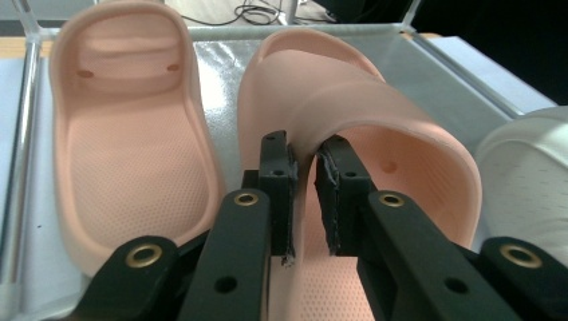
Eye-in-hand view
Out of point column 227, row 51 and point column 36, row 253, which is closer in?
Measured from the camera, the closer of point column 227, row 51 and point column 36, row 253 is point column 36, row 253.
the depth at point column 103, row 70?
The scene depth at point column 103, row 70 is 8.1 inches.
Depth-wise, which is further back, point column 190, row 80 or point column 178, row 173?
Looking at point column 190, row 80 and point column 178, row 173, the one further back is point column 190, row 80.
